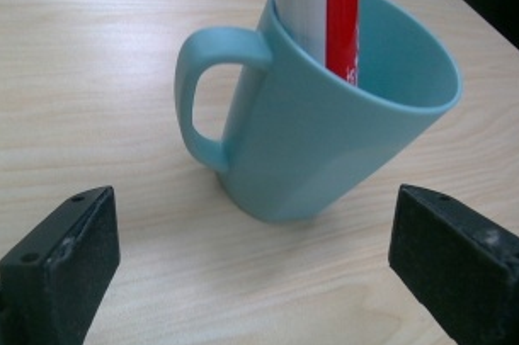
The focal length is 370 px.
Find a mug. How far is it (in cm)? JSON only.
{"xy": [319, 128], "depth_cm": 14.0}
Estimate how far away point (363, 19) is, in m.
0.184
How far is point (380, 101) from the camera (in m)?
0.123
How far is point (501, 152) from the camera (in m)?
0.330
